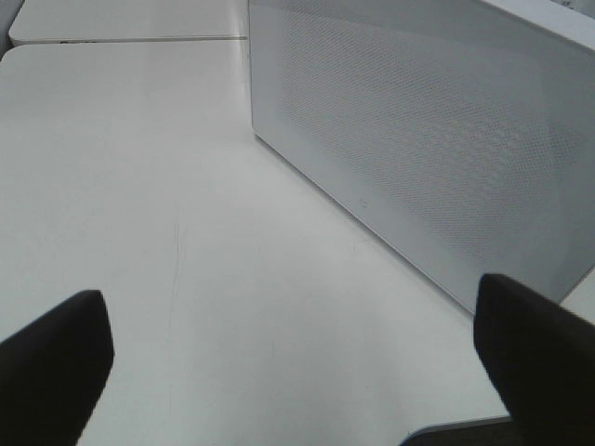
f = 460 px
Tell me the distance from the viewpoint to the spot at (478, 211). 0.335 m
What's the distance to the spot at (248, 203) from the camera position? 0.487 m
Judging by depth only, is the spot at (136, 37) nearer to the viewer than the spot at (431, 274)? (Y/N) N
